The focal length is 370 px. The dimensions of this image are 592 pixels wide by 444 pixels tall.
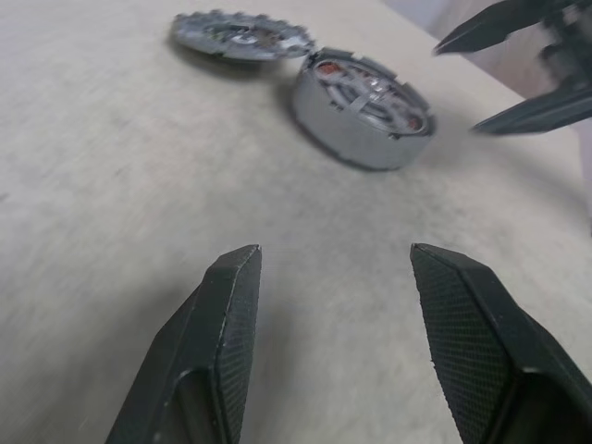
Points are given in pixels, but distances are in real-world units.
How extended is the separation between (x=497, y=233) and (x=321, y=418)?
0.151 metres

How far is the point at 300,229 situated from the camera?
0.136 meters

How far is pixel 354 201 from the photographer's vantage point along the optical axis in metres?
0.162

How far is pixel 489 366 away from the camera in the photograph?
0.062 meters

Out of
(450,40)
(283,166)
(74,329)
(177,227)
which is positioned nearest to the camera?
(74,329)

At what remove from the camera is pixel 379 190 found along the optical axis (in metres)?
0.175

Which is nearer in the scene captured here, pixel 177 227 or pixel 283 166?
pixel 177 227

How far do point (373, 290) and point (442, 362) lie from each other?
0.046 m

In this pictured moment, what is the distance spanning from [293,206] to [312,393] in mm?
70

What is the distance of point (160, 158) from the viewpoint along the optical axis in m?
0.130

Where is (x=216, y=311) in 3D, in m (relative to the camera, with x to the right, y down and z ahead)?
(-0.015, 0.016, 0.067)

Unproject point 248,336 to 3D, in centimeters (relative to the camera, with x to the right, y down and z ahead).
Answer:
(-1.3, 2.9, 9.3)

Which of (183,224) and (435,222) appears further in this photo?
(435,222)

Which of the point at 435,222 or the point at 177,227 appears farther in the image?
the point at 435,222

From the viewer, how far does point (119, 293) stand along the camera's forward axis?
91 mm

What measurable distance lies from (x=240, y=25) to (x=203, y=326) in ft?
0.596

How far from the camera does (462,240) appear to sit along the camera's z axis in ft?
0.583

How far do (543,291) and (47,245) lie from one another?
205 mm

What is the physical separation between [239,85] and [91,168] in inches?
3.51

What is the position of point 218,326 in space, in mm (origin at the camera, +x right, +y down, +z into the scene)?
(-14, 18, 64)

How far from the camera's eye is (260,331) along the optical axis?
9.8 cm

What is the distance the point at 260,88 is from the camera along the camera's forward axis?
185 millimetres

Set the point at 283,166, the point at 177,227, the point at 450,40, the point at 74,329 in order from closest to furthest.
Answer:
the point at 74,329
the point at 177,227
the point at 283,166
the point at 450,40
